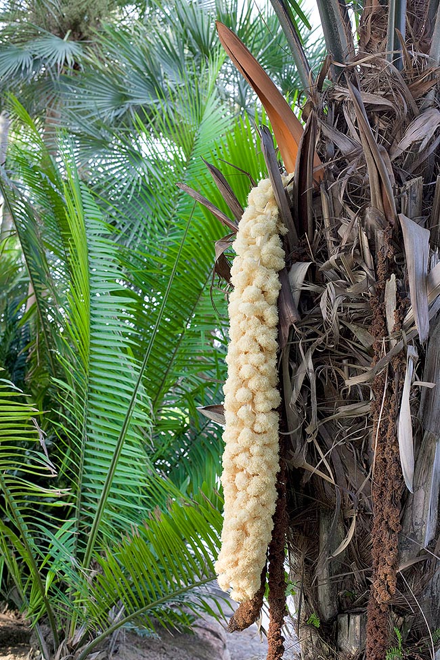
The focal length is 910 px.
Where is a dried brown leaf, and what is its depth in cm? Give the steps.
Pixel: (407, 423)
Edges: (408, 489), (409, 344)
Apparent size = √((409 - 408)² + (489 - 344)²) = 145 px
Actual size ≈ 25.0 cm
Depth = focal length × actual size / apparent size = 910 × 25.0 / 145 = 156.9 cm
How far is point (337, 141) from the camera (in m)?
1.765
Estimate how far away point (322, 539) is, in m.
1.743
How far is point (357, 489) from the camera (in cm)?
169.2
